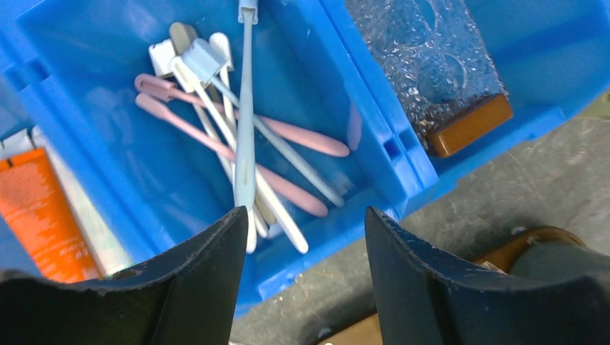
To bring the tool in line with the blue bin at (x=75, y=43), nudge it left.
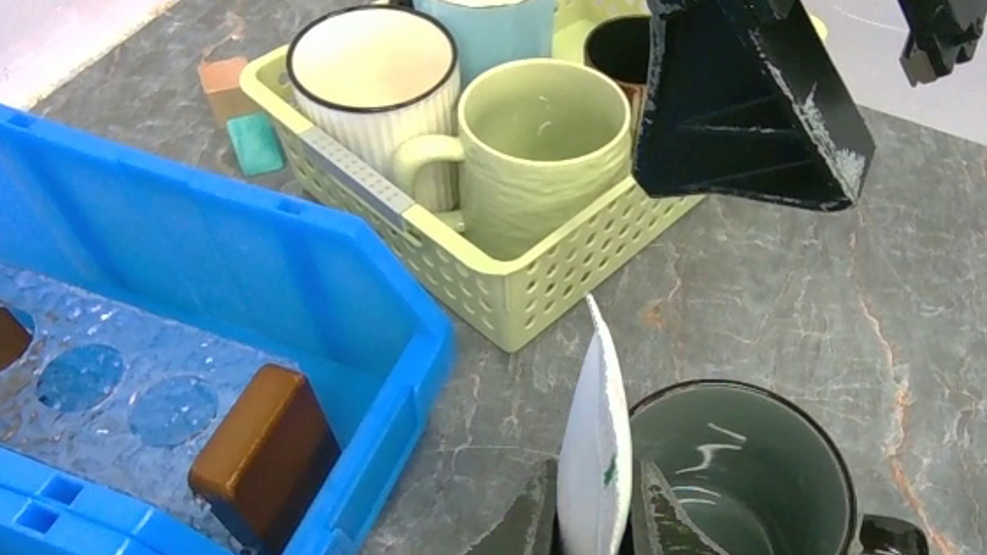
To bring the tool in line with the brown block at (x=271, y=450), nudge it left.
